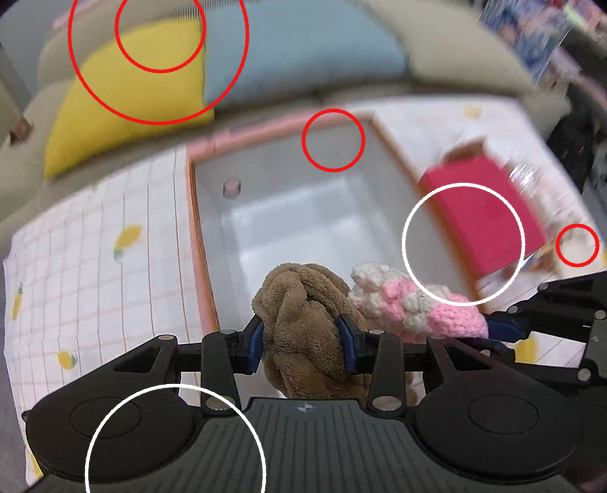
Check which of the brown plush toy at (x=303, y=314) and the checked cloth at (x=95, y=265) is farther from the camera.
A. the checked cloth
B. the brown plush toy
A
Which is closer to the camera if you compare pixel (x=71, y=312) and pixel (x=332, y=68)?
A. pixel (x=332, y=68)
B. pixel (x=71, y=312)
B
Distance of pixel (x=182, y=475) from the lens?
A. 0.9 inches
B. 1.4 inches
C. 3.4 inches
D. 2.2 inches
B
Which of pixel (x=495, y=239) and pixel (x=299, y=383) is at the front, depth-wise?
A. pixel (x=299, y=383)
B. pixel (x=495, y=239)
A
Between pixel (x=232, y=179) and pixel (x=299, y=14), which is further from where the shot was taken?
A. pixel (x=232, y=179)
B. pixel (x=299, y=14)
B
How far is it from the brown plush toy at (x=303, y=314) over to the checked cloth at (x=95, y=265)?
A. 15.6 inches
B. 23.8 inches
A
